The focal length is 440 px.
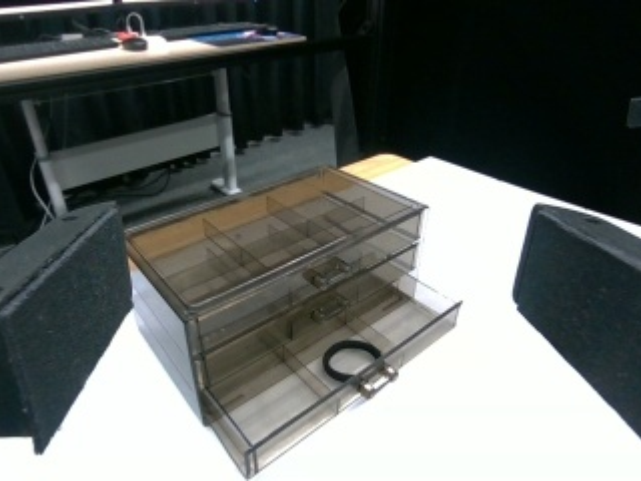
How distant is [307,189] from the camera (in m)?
0.449

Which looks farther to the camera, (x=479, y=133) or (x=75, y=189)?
(x=75, y=189)

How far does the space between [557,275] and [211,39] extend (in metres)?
1.546

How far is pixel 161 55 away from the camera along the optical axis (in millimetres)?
1173

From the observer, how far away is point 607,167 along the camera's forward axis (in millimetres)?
739

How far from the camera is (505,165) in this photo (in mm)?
916

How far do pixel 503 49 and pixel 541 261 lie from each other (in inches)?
35.50

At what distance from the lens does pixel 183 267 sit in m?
0.338

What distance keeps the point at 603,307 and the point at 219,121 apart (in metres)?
1.884

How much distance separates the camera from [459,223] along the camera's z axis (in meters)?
0.582

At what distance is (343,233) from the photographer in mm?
377

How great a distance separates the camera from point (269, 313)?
0.309 metres

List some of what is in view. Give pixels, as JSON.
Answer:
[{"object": "black hair tie", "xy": [353, 359]}]

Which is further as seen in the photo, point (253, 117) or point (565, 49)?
point (253, 117)

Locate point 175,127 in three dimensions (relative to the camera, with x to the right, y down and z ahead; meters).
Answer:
(-0.599, -0.466, 1.754)

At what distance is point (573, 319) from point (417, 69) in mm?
1109

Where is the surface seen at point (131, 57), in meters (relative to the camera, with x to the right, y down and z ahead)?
(-0.531, -0.514, 1.180)

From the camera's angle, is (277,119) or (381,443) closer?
(381,443)
